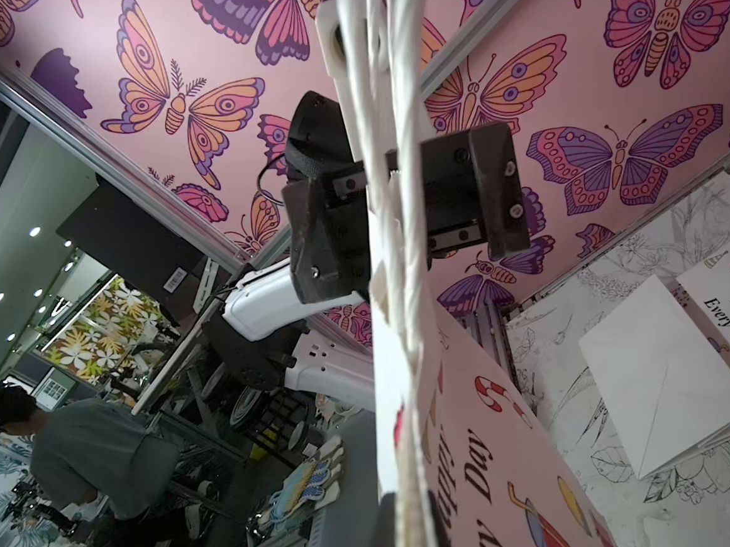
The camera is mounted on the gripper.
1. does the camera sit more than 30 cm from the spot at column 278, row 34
Yes
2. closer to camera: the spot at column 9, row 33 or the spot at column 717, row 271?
spot at column 717, row 271
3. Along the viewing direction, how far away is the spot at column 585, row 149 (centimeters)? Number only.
66.4
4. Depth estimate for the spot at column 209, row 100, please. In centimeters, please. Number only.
70.5
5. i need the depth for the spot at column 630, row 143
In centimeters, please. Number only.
65.0
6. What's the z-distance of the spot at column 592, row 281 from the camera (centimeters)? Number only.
65.8
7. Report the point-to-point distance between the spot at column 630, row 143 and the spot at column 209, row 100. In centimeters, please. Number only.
68.2
